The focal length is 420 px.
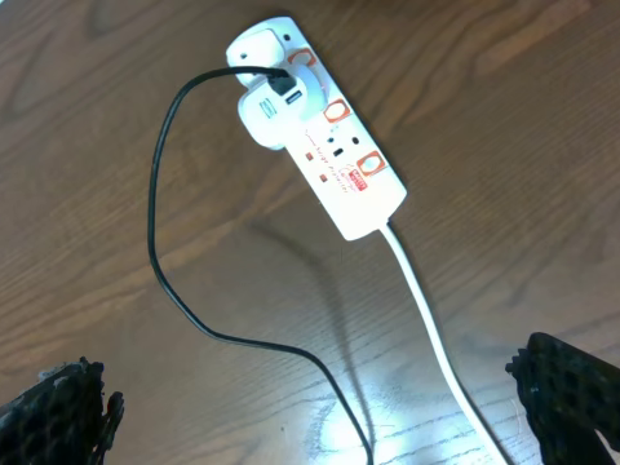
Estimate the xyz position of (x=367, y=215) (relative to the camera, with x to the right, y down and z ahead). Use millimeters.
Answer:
(48, -15, 356)

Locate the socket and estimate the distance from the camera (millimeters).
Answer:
[324, 123], 358 millimeters

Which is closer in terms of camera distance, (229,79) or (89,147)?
(229,79)

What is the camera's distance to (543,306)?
0.356m

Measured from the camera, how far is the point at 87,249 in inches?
16.85

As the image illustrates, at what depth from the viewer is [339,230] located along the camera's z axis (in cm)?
38.3

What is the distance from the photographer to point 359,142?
0.357 metres

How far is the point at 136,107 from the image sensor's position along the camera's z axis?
1.355 ft

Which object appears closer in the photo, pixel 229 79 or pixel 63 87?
pixel 229 79

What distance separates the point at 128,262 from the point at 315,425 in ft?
0.802

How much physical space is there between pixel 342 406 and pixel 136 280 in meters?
0.237

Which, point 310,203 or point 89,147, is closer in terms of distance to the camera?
point 310,203

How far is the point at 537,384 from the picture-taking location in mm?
89

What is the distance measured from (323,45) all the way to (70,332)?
38.9 cm

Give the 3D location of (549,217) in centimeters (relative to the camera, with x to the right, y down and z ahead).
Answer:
(19.9, -1.2, 35.3)

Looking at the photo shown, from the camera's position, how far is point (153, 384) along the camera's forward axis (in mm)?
421

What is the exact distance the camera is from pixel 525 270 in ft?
1.175

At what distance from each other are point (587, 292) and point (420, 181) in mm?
163
